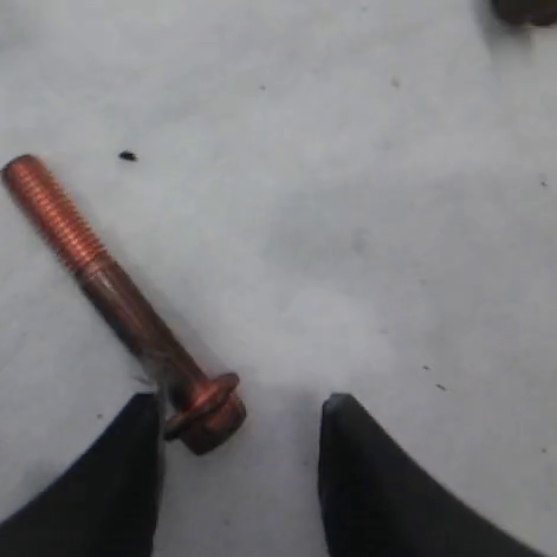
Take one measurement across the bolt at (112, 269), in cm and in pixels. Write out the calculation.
Real size ≈ 7.1 cm
Endpoints: (50, 172), (224, 441)
Apparent size = √((224 - 50)² + (441 - 172)²) = 320 px
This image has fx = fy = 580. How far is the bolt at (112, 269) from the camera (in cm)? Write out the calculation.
Distance from the camera = focal length · real size / apparent size = 580 · 7.1 / 320 = 12.9 cm
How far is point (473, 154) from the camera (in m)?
0.134
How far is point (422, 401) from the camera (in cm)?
14.2
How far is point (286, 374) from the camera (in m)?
0.138
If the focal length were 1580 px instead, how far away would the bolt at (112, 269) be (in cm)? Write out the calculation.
Distance from the camera = focal length · real size / apparent size = 1580 · 7.1 / 320 = 35.1 cm
